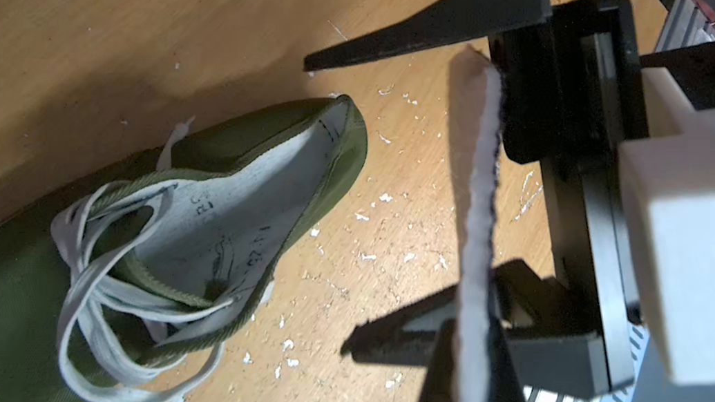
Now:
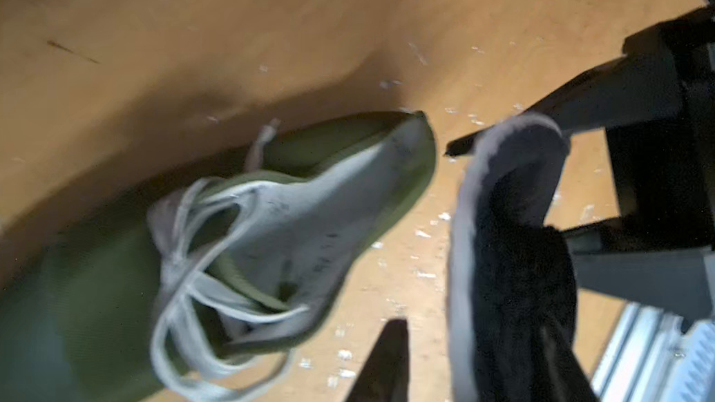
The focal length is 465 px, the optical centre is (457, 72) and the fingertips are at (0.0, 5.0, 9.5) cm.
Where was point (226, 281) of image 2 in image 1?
[140, 285]
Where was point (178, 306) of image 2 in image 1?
[89, 316]
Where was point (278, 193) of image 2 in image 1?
[200, 191]
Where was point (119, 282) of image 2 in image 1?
[26, 300]
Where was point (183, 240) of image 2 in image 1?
[87, 247]
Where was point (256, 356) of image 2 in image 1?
[183, 356]
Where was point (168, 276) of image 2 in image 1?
[73, 287]
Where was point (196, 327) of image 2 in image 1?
[110, 334]
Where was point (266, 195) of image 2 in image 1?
[181, 193]
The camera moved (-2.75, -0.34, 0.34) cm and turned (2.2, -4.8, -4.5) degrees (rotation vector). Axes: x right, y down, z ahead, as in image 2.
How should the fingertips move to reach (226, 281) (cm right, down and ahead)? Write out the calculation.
Match in image 1: (140, 285)
Lens distortion: small
Without the rotation = (140, 285) rotated by (-2.2, 4.8, 4.5) degrees = (174, 272)
Shift in x = 174 - 226 = -52 px
Pixels from centre = 174 - 457 = -283 px
Depth = (focal length × move right - pixels from centre × move ahead) / shift = (465 × (-2.75) - (-283) × 0.34) / (-52) = (-1278.75 - (-96.22)) / (-52) = -1182.53 / (-52) = 22.7 cm
Right of the camera ≈ -11.3 cm
Down from the camera ≈ 9.6 cm
Offset = (right, down, depth) - fingertips = (-11.3, 9.6, 22.7) - (0.0, 5.0, 9.5) = (-11.3, 4.6, 13.2) cm
Between the fingers? no
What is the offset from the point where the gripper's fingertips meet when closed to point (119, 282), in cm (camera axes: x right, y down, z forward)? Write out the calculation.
Match in image 1: (26, 300)
Lens distortion: small
Without the rotation = (26, 300) rotated by (-2.2, 4.8, 4.5) degrees = (71, 274)
Shift in x = 71 - 119 = -48 px
Pixels from centre = 71 - 457 = -386 px
Depth = (focal length × move right - pixels from centre × move ahead) / shift = (465 × (-2.75) - (-386) × 0.34) / (-48) = (-1278.75 - (-131.24)) / (-48) = -1147.51 / (-48) = 23.9 cm
Right of the camera ≈ -17.4 cm
Down from the camera ≈ 10.2 cm
Offset = (right, down, depth) - fingertips = (-17.4, 10.2, 23.9) - (0.0, 5.0, 9.5) = (-17.4, 5.2, 14.4) cm
Between the fingers? no
